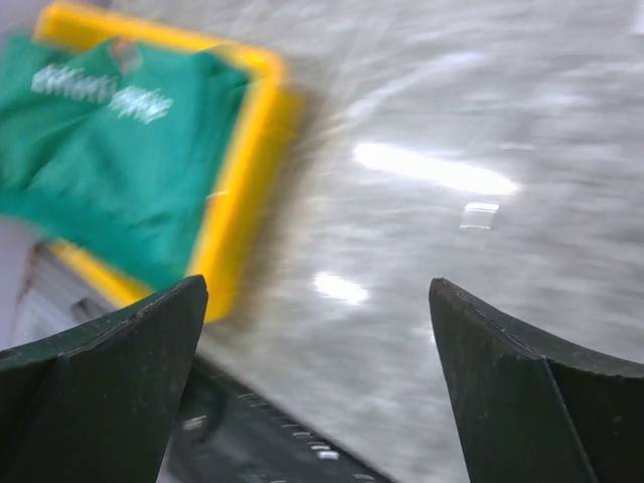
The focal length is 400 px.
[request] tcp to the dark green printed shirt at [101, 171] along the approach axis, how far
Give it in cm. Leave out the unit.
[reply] 23.1
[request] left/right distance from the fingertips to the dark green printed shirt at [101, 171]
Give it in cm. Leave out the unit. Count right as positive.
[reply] -23.4
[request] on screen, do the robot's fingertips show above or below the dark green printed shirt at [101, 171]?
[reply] below
